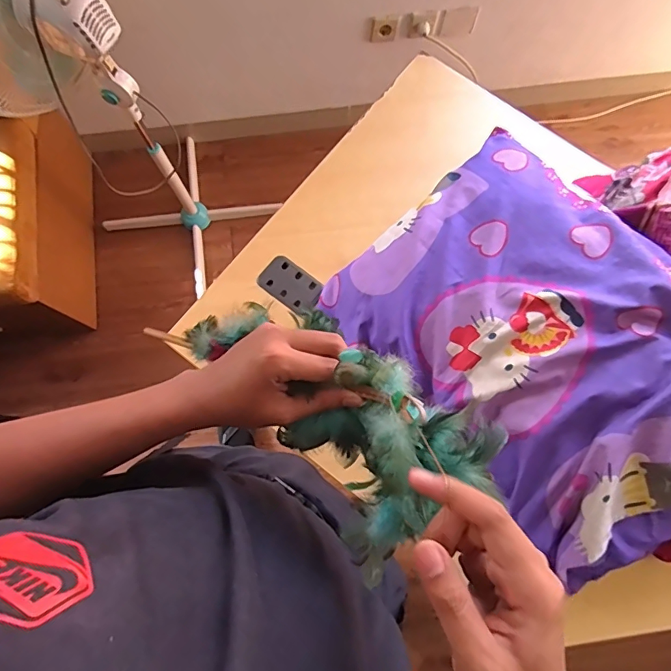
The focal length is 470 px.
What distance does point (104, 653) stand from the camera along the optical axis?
198 mm

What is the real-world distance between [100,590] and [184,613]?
0.048 metres

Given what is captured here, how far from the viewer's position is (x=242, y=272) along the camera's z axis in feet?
2.692

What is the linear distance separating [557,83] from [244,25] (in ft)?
3.596

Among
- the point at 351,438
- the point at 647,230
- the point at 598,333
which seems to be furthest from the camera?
the point at 647,230

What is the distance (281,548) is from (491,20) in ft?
5.150

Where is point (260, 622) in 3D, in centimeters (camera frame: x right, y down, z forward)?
(-4.0, 15.5, 25.4)

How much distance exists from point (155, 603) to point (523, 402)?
53.7 cm

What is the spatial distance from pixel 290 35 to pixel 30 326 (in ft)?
3.872

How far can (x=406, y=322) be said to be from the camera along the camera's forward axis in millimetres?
692

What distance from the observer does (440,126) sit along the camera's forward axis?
0.896 m

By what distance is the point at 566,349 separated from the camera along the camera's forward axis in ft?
2.028

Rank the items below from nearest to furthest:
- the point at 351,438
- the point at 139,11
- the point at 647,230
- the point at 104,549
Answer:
the point at 104,549 → the point at 351,438 → the point at 647,230 → the point at 139,11

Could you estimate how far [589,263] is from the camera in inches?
25.48

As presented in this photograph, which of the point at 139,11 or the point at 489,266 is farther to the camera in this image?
the point at 139,11

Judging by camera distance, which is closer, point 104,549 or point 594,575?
point 104,549

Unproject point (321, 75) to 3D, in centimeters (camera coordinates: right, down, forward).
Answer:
(-4.4, -82.5, 149.6)

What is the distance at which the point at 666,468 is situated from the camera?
1.948 ft

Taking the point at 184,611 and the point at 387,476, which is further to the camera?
the point at 387,476

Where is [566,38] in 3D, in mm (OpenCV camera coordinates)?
(726, -932, 1480)

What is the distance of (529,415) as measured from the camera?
2.107 feet

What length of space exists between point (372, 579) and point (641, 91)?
2.117 m

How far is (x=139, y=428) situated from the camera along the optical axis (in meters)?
0.391
